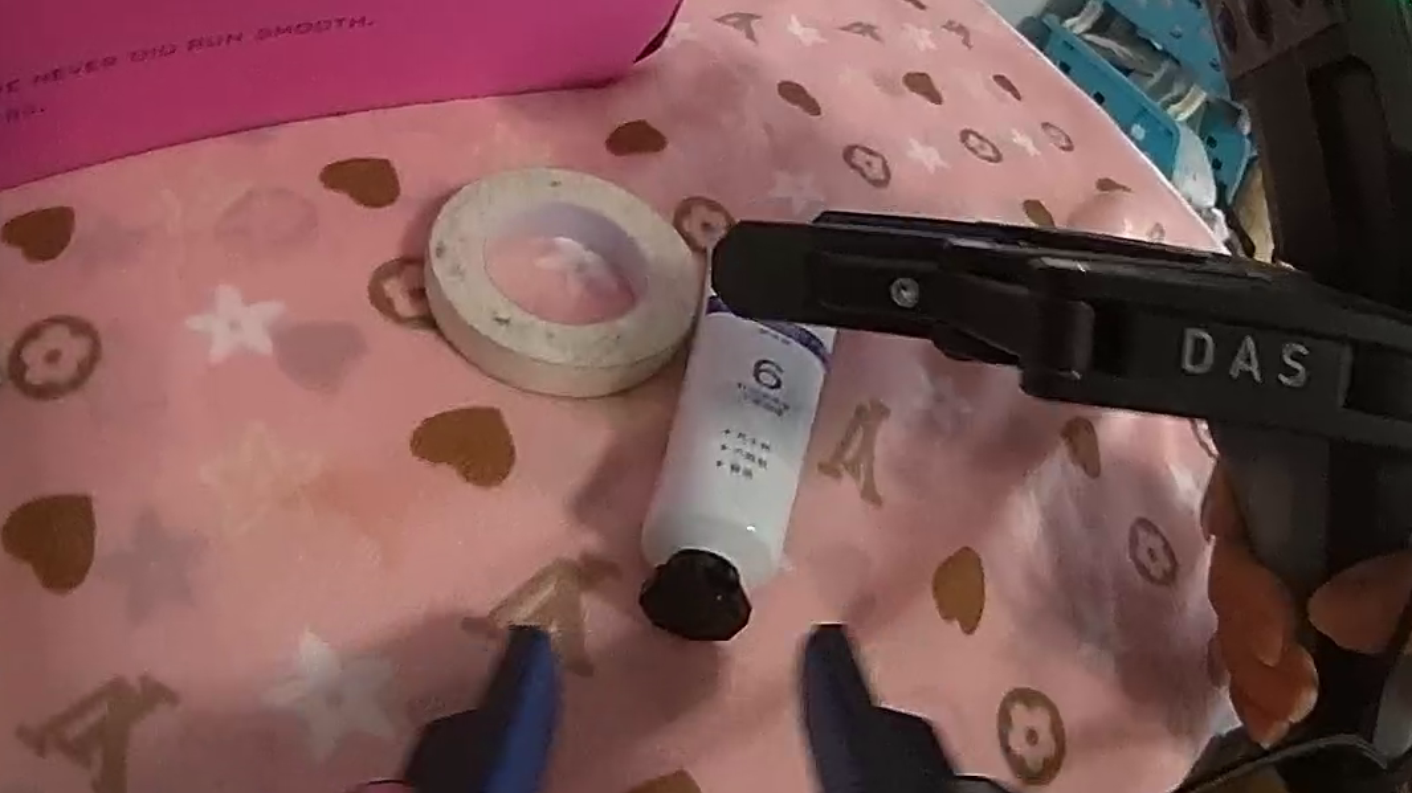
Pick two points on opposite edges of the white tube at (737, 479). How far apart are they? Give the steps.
Actual size ≈ 2.4 cm
Edge pixels: (664, 460), (795, 494)
Size in pixels = √((795 - 664)² + (494 - 460)²) = 135 px
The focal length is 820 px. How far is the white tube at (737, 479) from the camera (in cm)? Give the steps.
Distance = focal length · actual size / size in pixels = 820 · 2.4 / 135 = 14.6 cm
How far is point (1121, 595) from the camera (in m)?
0.186
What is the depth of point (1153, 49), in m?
0.692
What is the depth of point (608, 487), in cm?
15.2
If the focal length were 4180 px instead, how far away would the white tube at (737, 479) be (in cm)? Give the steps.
Distance = focal length · actual size / size in pixels = 4180 · 2.4 / 135 = 74.3 cm
